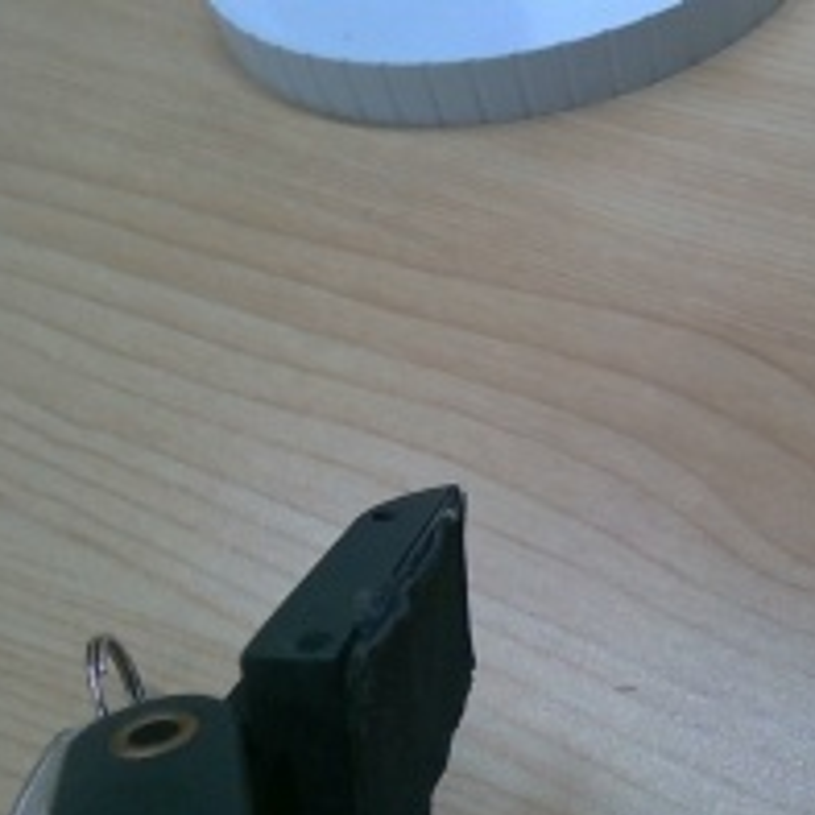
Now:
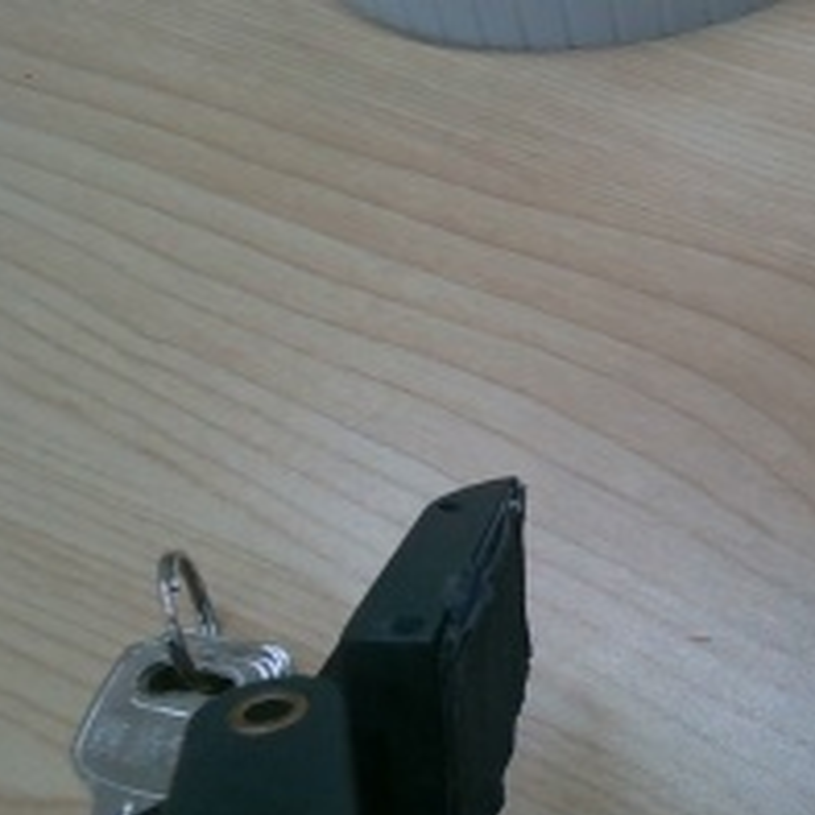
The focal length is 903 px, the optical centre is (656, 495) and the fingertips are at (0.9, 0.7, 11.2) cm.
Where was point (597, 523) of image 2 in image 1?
[523, 581]
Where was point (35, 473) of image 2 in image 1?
out of view
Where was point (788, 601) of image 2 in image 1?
[708, 645]
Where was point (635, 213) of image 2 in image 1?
[550, 278]
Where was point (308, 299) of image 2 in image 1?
[234, 377]
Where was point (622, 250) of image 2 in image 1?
[539, 314]
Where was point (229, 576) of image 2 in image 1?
[160, 656]
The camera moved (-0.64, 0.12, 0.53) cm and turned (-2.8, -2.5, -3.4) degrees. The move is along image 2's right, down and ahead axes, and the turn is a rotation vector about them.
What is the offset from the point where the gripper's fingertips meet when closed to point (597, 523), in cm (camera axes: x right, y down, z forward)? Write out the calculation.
In image 1: (523, 581)
Lens distortion: small
With the camera's turn undone = (523, 581) rotated by (2.8, 2.5, 3.4) degrees = (560, 530)
Disparity in x = 560 - 597 = -37 px
Pixels from centre = 560 - 656 = -96 px
Depth = (focal length * move right - pixels from centre * move ahead) / disparity = (903 * (-0.64) - (-96) * 0.53) / (-37) = (-577.92 - (-50.88)) / (-37) = -527.04 / (-37) = 14.2 cm
Right of the camera = (x - centre x) * depth / focal length = (597 - 656) * 14.2 / 903 = -0.9 cm
Down from the camera = (y - centre y) * depth / focal length = (523 - 495) * 14.2 / 903 = 0.4 cm
Offset = (right, down, depth) - fingertips = (-0.9, 0.4, 14.2) - (0.9, 0.7, 11.2) = (-1.8, -0.3, 3.0) cm
Between the fingers? no
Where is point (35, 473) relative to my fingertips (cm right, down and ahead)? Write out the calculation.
In image 1: out of view, so can't triangulate
Depth ~ 15.5 cm
Right of the camera = (x - centre x) * depth / focal length = (35 - 656) * 15.5 / 903 = -10.7 cm
Down from the camera = (y - centre y) * depth / focal length = (473 - 495) * 15.5 / 903 = -0.4 cm
Offset = (right, down, depth) - fingertips = (-10.7, -0.4, 15.5) - (0.9, 0.7, 11.2) = (-11.6, -1.1, 4.3) cm
Between the fingers? no
